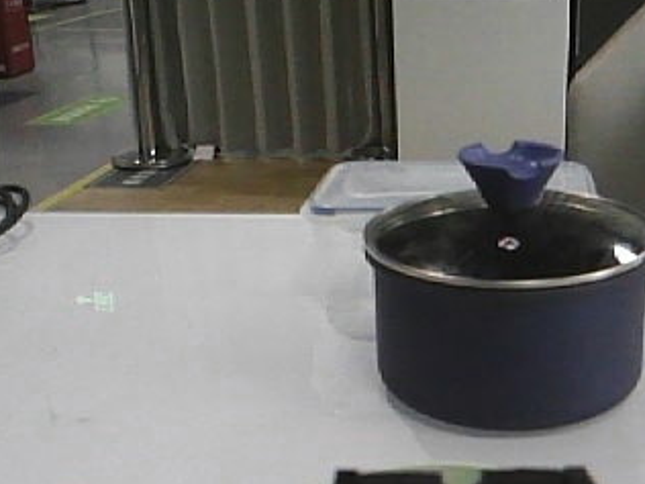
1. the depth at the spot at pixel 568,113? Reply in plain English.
The distance between the lens and the spot at pixel 568,113 is 159.2 centimetres.
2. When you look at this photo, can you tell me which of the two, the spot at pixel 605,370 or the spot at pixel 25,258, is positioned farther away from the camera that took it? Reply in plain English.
For the spot at pixel 605,370 versus the spot at pixel 25,258, the deeper object is the spot at pixel 25,258.
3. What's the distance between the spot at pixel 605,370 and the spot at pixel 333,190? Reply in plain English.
The estimated distance from the spot at pixel 333,190 to the spot at pixel 605,370 is 29.1 centimetres.
